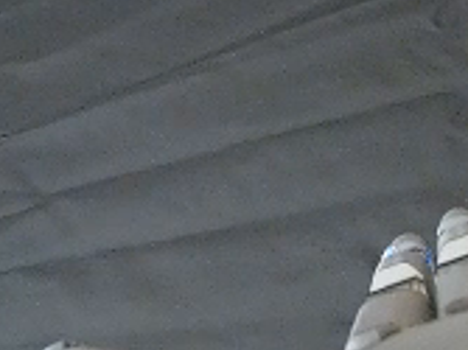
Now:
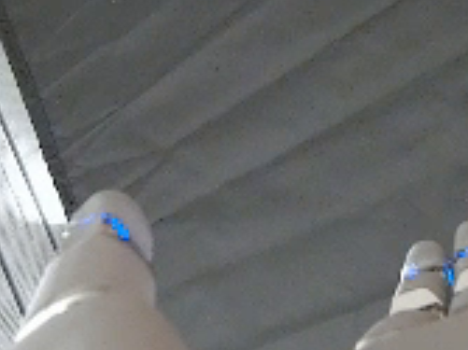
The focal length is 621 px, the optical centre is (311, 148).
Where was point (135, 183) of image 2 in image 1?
[3, 220]
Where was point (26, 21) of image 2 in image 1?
out of view
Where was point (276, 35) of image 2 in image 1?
[188, 115]
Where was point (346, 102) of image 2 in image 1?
[240, 208]
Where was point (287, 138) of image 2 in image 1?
[172, 225]
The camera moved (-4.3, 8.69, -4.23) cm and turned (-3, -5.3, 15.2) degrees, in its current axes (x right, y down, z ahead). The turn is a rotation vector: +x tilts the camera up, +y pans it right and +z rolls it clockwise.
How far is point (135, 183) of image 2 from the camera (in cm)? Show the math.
Match in image 1: (3, 220)
Lens distortion: small, but non-square pixels can throw off triangulation
Estimated depth ≈ 88.0 cm
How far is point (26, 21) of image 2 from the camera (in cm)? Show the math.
Match in image 1: out of view, so can't triangulate
Estimated depth ≈ 95.2 cm
